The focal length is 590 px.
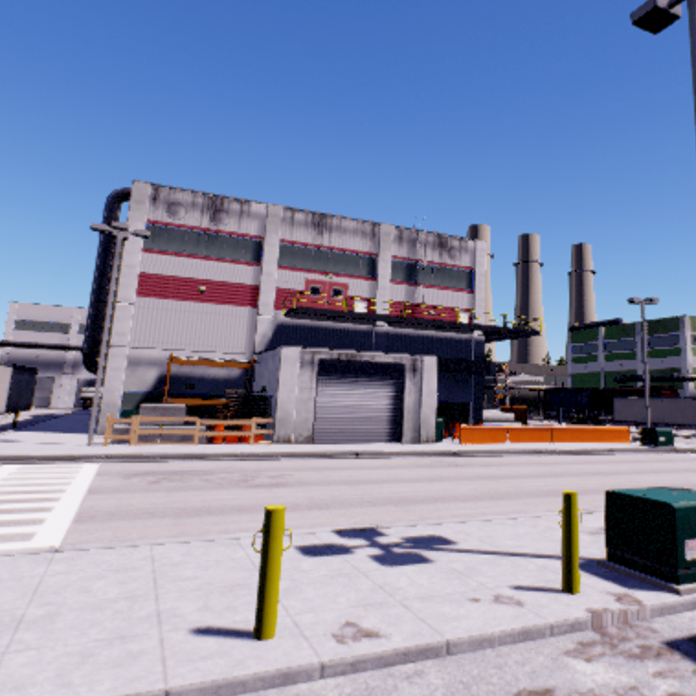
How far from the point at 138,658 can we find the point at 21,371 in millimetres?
39068

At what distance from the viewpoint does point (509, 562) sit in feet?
28.8

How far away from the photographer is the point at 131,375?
36.9m

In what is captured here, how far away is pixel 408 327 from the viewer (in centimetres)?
4229

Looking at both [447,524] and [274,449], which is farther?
[274,449]

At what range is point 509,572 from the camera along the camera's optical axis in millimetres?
8311

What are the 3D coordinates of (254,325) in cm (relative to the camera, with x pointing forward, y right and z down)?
(3914, -572, -160)

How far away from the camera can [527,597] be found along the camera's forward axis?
23.7 ft

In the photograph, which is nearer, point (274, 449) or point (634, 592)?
point (634, 592)

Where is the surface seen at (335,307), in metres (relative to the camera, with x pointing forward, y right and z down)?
(40.82, -0.68, -2.90)

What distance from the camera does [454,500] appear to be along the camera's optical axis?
16.0m

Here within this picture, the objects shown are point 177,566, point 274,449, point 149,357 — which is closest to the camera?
point 177,566

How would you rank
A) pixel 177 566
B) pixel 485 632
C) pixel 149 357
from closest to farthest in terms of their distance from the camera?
pixel 485 632
pixel 177 566
pixel 149 357

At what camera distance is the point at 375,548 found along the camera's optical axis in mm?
9734

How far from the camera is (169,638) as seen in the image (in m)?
6.31

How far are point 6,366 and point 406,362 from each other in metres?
22.3

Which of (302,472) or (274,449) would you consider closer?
(302,472)

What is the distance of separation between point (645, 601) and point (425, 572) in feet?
9.35

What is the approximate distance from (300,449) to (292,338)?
41.3 ft

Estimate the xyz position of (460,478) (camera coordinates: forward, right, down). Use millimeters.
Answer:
(20613, 3974, 4438)

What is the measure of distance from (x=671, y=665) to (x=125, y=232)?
28.7m

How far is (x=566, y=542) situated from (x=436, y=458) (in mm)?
20751

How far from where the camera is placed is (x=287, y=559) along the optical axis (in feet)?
30.0
